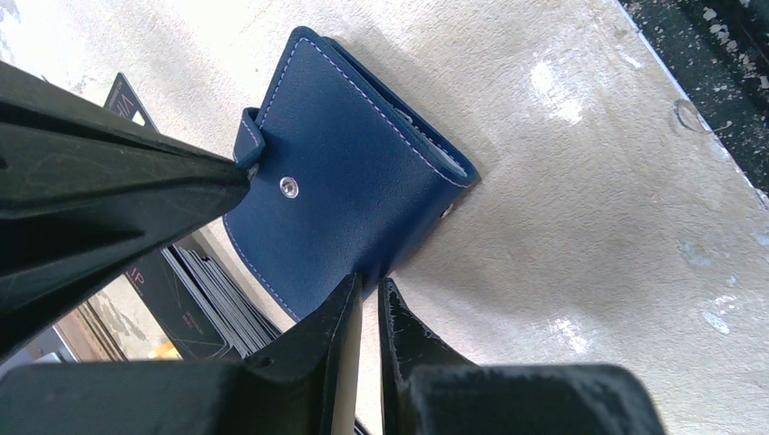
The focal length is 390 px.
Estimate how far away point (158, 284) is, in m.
0.21
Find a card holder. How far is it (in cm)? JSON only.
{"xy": [359, 174], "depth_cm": 13.2}
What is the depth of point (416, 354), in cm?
7.6
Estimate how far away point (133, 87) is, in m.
0.21
